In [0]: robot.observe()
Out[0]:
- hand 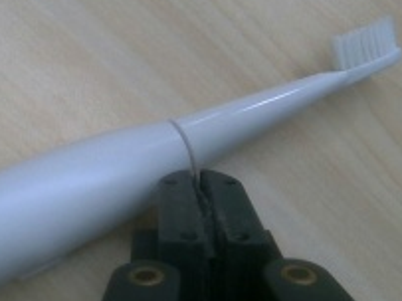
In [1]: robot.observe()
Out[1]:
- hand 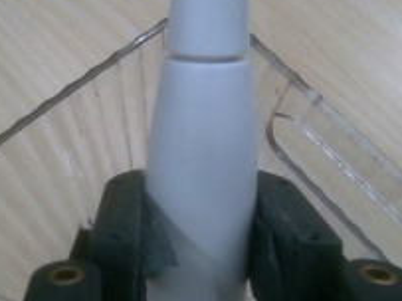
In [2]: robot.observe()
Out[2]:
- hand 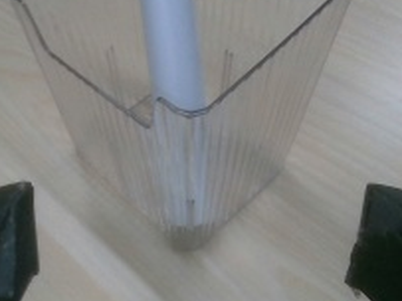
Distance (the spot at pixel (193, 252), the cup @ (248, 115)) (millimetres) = 91
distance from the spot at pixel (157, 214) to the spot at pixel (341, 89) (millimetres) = 158
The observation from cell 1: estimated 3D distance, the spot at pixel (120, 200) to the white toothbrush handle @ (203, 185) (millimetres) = 17
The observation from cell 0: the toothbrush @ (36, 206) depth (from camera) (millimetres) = 103
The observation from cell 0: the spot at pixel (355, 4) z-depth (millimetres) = 173
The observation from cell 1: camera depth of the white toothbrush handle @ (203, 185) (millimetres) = 84
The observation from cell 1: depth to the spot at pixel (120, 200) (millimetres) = 86
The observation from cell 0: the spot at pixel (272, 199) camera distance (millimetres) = 139
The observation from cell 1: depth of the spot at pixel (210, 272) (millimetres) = 89
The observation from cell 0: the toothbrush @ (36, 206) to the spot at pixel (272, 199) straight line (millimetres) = 73
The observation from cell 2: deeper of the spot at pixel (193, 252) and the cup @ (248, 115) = spot at pixel (193, 252)
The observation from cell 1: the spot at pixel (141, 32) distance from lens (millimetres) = 245
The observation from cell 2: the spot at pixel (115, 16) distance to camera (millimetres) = 228
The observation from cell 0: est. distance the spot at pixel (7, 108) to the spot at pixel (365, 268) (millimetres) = 122
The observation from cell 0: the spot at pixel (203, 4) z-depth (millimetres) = 151
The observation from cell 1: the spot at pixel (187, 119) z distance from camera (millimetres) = 82
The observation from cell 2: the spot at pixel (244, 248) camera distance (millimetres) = 221
